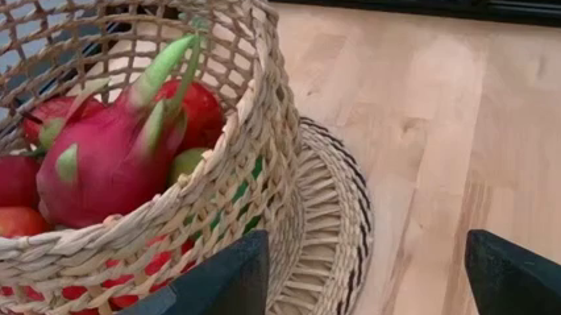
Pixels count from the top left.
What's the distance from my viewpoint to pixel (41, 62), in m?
0.441 m
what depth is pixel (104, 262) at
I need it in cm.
21.4 cm
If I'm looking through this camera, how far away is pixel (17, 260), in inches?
8.1 in
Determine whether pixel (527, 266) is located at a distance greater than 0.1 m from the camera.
No
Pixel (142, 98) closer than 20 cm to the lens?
No
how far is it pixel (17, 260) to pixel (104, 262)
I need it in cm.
3.6 cm
